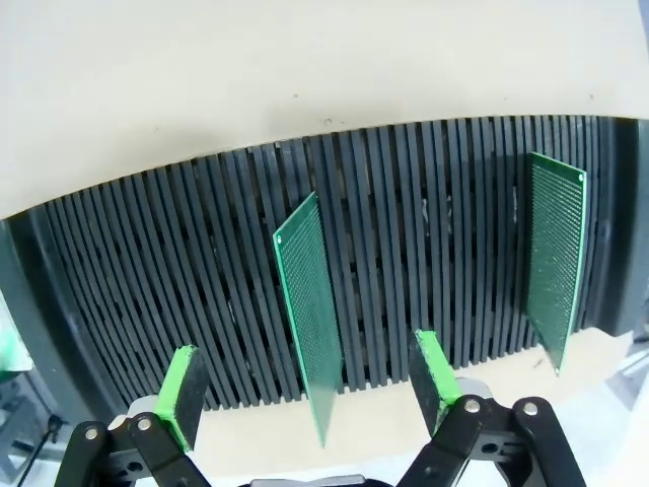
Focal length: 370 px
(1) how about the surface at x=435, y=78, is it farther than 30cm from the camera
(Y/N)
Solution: N
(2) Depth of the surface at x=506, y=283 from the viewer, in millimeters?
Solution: 231mm
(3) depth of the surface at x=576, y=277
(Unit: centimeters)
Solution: 15.6cm
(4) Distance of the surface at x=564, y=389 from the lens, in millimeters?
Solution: 309mm
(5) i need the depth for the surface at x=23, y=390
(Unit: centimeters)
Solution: 136.5cm
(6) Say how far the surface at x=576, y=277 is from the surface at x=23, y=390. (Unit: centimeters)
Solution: 220.7cm
